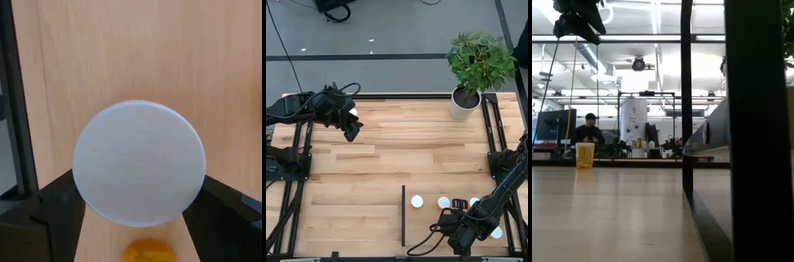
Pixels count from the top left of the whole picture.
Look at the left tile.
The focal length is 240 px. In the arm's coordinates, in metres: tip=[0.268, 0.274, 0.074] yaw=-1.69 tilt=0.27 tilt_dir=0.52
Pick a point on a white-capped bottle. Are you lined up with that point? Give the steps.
White-capped bottle: at (140, 161)
Going straight down, the gripper lands at: (134, 172)
Gap right in the picture ≈ 0.004 m
Gap up in the picture ≈ 0.014 m
Picture right, in the arm's axes = (cos(yaw), sin(yaw)) = (cos(-1.69), sin(-1.69)) = (-0.119, -0.993)
Picture up, in the arm's axes = (-sin(yaw), cos(yaw)) = (0.993, -0.119)
Move = gap right × picture right + gap up × picture up = 0.004 × (-0.119, -0.993) + 0.014 × (0.993, -0.119) = (0.013, -0.006) m
Goal = tip + move = (0.268, 0.274) + (0.013, -0.006) = (0.281, 0.268) m
Length of the move = √(0.013² + (-0.006)²) = 0.014 m
Lined up (within 0.02 m)? 0.014 < 0.02, so yes
